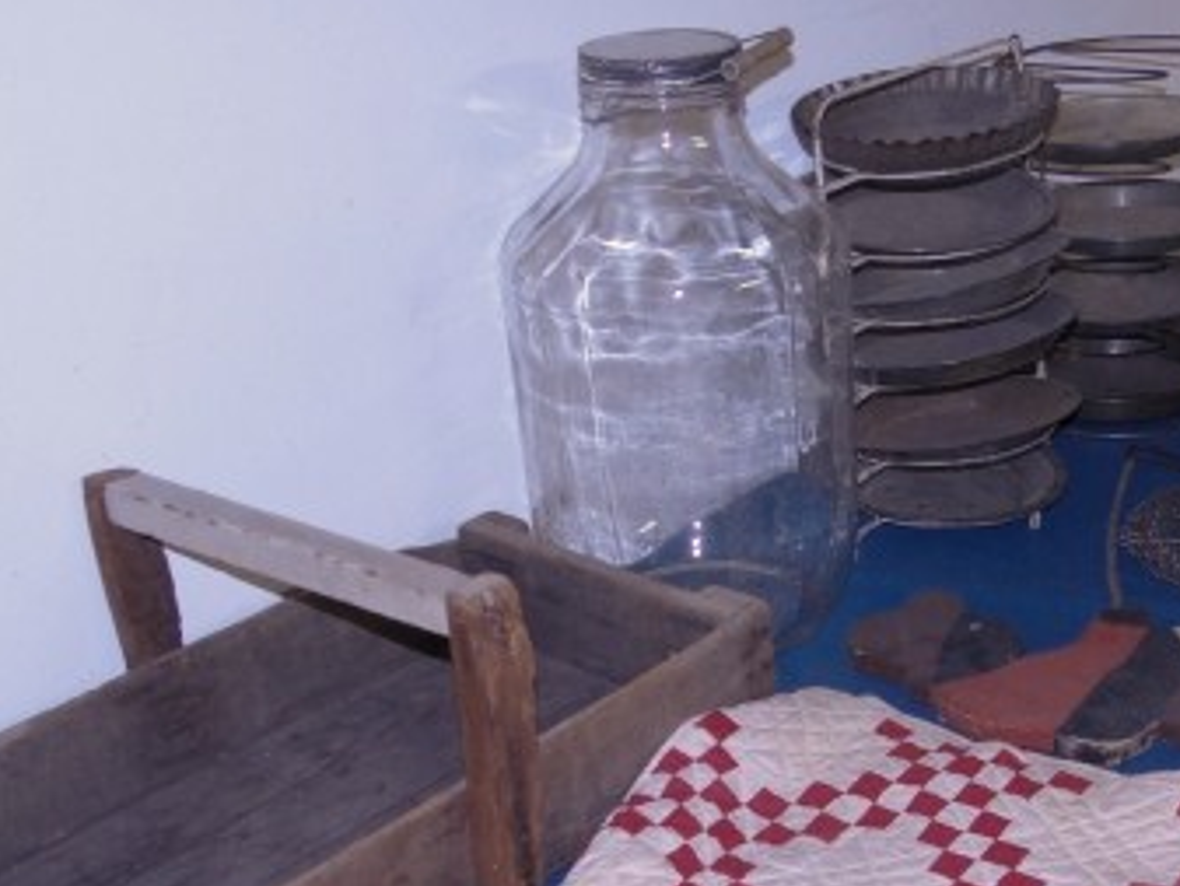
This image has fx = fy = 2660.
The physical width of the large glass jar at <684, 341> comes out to 0.3 m.
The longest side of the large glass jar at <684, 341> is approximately 0.5 m.
